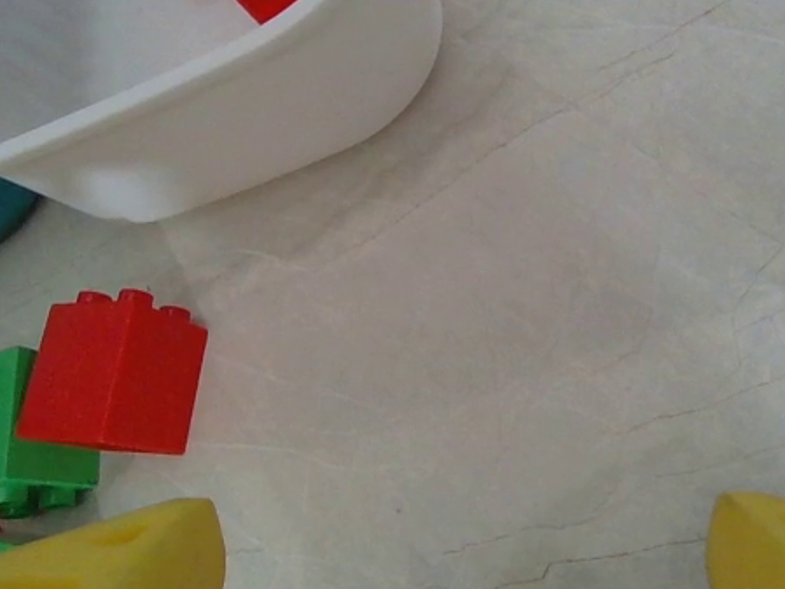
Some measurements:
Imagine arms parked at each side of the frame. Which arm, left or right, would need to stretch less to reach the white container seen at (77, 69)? left
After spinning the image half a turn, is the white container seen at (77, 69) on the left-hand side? no
